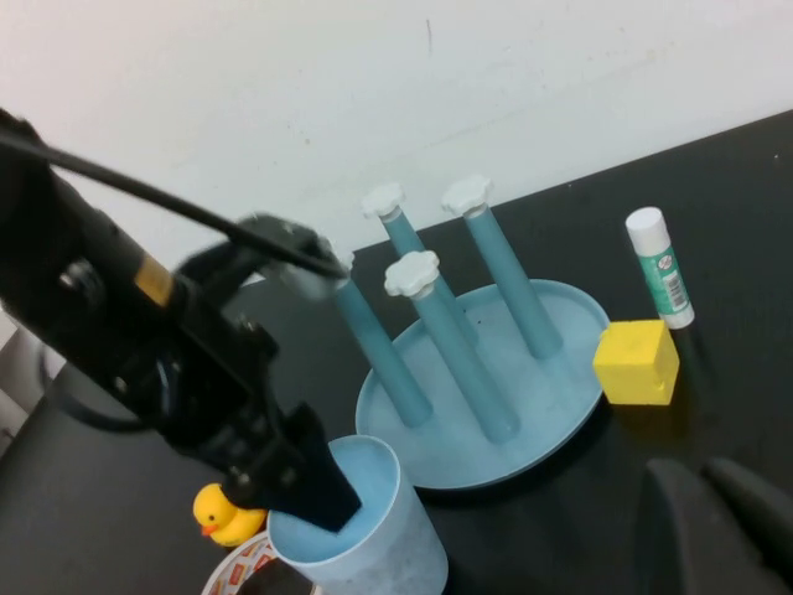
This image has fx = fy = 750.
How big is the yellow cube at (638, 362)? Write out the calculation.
Real size ≈ 4.6 cm
Edge pixels: (594, 362), (678, 362)
Apparent size = 678 - 594 = 84 px
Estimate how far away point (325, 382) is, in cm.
55.5
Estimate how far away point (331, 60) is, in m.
0.58
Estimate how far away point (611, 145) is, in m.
0.57
